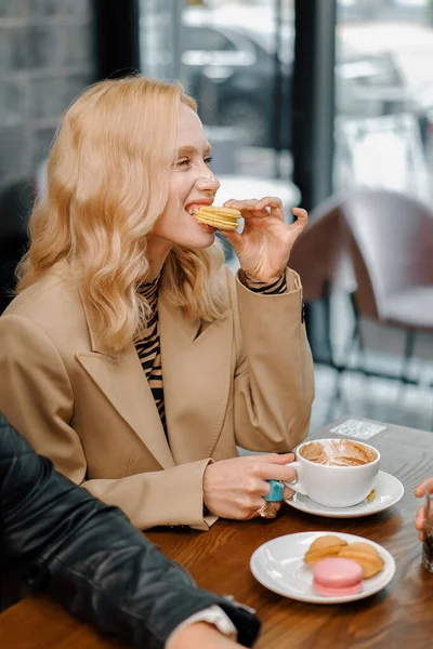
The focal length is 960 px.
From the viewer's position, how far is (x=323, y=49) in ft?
14.9

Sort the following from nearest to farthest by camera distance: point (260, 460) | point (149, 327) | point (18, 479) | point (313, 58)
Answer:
point (18, 479) < point (260, 460) < point (149, 327) < point (313, 58)

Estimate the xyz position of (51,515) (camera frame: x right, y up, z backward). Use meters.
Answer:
(-0.23, -0.26, -1.33)

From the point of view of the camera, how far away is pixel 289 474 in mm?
1523

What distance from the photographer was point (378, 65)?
459cm

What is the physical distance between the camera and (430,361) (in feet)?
15.4

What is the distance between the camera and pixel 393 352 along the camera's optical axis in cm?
477

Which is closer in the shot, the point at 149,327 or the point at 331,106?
the point at 149,327

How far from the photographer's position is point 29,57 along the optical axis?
4.47m

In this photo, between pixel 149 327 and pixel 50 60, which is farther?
pixel 50 60

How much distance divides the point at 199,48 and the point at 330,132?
82 centimetres

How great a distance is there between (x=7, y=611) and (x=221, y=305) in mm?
928

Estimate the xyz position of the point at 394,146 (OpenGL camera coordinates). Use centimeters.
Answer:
(86, 86, -465)

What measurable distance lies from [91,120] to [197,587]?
96 centimetres

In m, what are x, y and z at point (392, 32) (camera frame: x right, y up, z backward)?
(0.83, 1.38, -4.55)

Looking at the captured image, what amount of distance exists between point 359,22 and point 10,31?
1630 mm

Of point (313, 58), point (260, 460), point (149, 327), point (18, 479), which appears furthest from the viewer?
point (313, 58)

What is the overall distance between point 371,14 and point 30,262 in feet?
10.3

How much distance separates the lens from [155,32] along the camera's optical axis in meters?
4.96

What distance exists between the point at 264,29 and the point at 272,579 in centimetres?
380

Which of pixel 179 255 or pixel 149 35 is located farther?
pixel 149 35

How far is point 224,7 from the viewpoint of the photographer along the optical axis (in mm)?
4793

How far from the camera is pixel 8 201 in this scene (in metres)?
4.48
